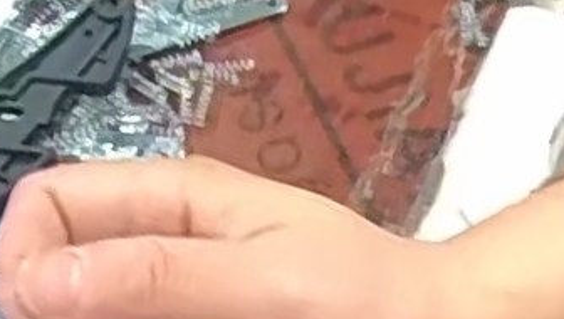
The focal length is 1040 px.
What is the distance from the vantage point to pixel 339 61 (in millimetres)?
462

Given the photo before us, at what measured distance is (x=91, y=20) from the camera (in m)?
0.442

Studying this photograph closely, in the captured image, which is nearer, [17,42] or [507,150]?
[507,150]

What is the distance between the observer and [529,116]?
1.437 feet

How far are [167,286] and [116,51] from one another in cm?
22.3

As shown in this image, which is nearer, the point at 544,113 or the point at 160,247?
the point at 160,247

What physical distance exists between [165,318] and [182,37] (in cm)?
24.9

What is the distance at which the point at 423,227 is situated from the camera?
1.322 feet

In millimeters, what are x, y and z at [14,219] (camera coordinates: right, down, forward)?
(-64, 14, 253)

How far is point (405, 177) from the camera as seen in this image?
0.428 meters

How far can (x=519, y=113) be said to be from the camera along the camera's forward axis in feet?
1.437

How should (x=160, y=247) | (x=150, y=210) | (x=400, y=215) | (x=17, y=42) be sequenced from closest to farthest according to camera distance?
(x=160, y=247) → (x=150, y=210) → (x=400, y=215) → (x=17, y=42)

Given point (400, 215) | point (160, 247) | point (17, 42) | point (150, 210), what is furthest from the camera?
point (17, 42)

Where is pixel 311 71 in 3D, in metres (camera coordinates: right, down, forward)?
(0.013, -0.039, 0.461)

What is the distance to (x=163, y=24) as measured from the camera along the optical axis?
469 mm

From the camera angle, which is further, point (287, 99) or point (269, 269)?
point (287, 99)

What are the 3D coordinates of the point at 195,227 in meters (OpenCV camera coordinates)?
(-0.021, 0.017, 0.256)

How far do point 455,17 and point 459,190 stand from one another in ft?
0.327

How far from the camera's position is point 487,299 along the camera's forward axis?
264 mm

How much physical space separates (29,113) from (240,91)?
0.296ft

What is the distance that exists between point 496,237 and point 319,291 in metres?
0.069

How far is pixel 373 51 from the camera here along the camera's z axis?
1.518 ft

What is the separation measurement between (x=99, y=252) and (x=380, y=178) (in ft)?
0.702
